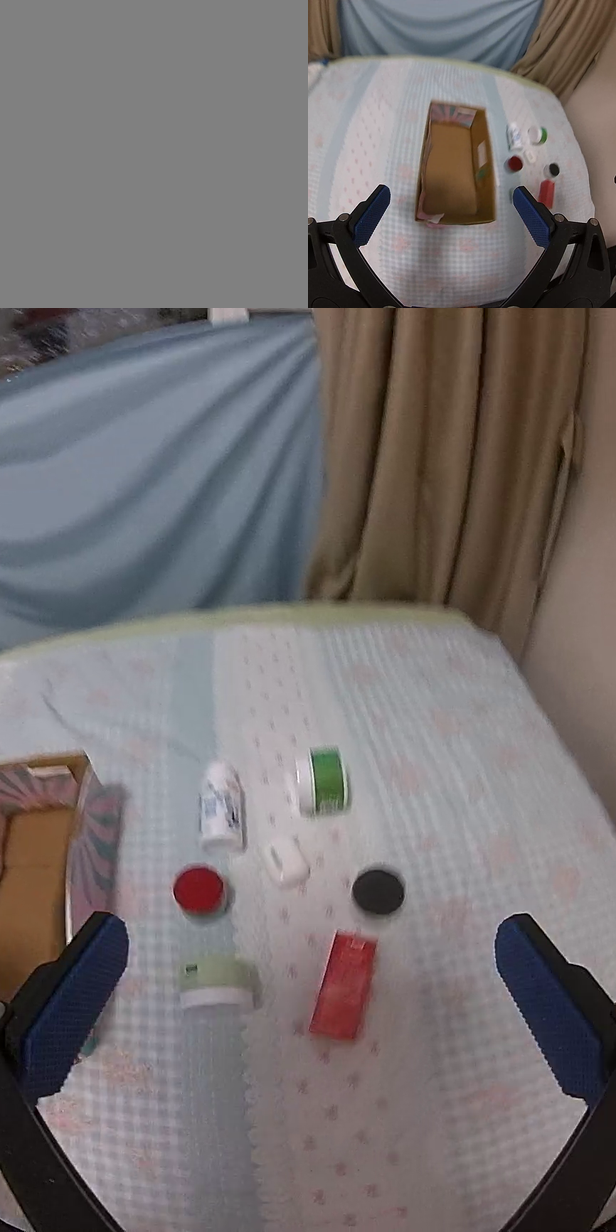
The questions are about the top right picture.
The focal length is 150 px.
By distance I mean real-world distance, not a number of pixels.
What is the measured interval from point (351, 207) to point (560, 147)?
816 millimetres

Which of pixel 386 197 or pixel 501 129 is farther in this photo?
pixel 501 129

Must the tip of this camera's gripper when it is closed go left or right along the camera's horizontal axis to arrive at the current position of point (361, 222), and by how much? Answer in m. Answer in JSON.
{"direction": "left", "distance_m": 0.045}

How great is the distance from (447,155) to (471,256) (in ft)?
0.947

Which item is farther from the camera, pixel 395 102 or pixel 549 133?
pixel 549 133

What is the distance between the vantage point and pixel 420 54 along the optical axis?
76.3 centimetres

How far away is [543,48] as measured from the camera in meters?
0.562

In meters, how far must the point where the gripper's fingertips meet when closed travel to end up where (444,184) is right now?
0.250

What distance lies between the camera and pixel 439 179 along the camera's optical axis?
0.375 meters

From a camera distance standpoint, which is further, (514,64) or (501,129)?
(514,64)

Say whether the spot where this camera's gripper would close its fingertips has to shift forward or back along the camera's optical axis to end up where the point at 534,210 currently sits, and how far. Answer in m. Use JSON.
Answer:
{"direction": "back", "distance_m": 0.053}

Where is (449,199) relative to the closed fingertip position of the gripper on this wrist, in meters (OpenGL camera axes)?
(-0.021, -0.085, -0.228)

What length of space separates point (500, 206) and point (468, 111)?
0.283m

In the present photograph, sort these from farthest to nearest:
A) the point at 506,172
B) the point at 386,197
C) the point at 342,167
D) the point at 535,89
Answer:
the point at 535,89, the point at 506,172, the point at 342,167, the point at 386,197

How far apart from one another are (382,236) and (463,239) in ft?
0.660

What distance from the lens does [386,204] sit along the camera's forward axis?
3.72 inches

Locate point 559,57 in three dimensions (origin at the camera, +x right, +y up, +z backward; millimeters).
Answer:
(586, 549, -563)

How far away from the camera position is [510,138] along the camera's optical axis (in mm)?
508

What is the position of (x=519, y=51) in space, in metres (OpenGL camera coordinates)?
(0.409, 0.691, -0.761)

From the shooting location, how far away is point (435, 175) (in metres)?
0.378

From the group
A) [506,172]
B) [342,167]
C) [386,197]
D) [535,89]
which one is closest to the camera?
[386,197]

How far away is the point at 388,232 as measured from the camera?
0.280 meters

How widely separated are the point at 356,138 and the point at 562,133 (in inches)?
34.80

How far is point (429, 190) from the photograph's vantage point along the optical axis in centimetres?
35.5

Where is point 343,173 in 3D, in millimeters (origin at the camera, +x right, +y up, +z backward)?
(-329, -59, -305)

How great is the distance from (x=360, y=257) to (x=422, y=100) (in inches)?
20.55

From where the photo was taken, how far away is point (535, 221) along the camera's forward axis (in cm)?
7.5
